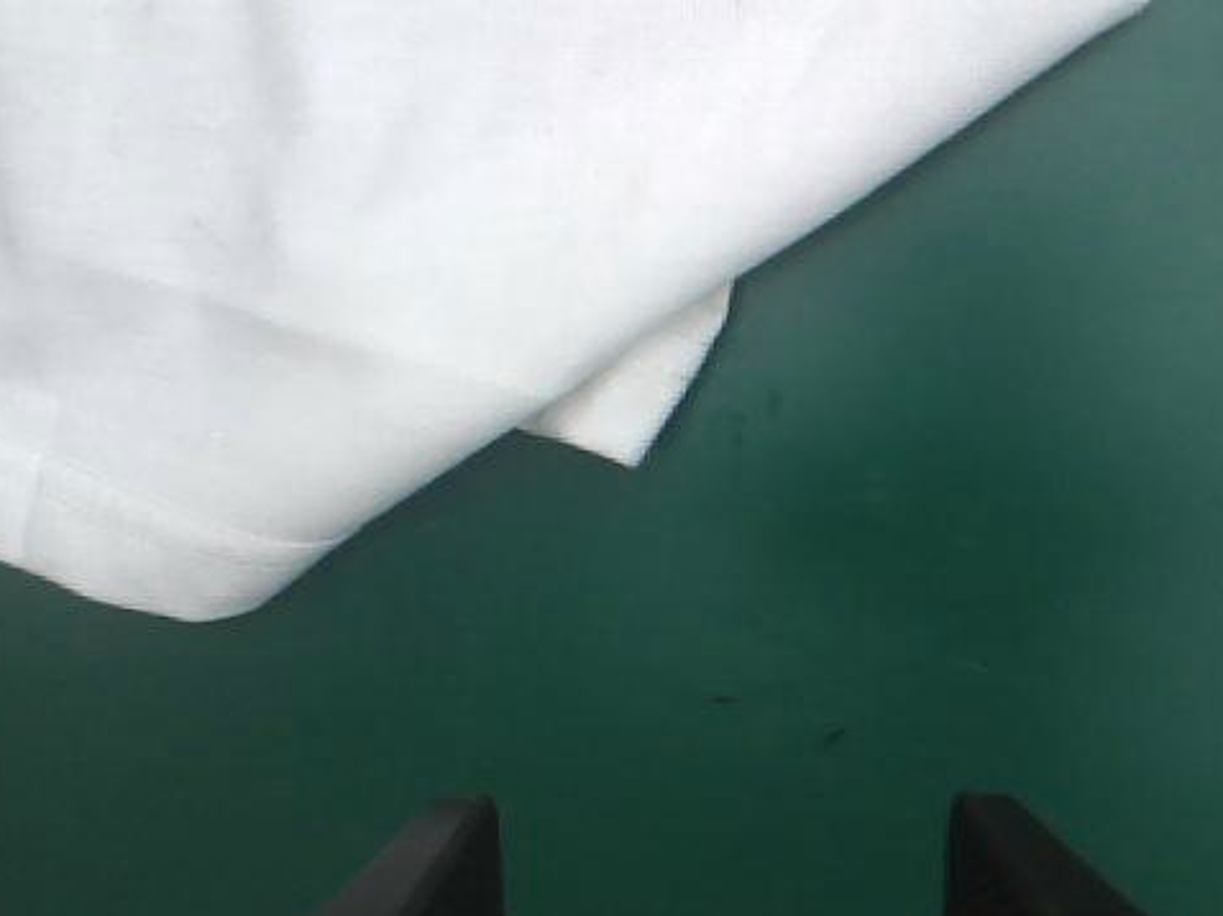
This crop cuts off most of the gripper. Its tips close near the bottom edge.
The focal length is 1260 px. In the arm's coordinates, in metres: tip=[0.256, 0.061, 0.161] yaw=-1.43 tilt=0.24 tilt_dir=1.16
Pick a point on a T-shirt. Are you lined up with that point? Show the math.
T-shirt: pixel (236, 262)
Spot straight below the gripper: (818, 628)
Offset right in the picture: about -0.096 m
Offset up in the picture: about 0.056 m
Picture right, in the arm's axes = (cos(yaw), sin(yaw)) = (cos(-1.43), sin(-1.43)) = (0.140, -0.990)
Picture up, in the arm's axes = (-sin(yaw), cos(yaw)) = (0.990, 0.140)
Move = offset right * picture right + offset up * picture up = -0.096 * (0.140, -0.990) + 0.056 * (0.990, 0.140) = (0.042, 0.103) m
New position = tip + move = (0.256, 0.061) + (0.042, 0.103) = (0.298, 0.164) m
Length of the move = sqrt(0.042^2 + 0.103^2) = 0.111 m
Lined up (within 0.02 m)? 0.111 >= 0.02, so no
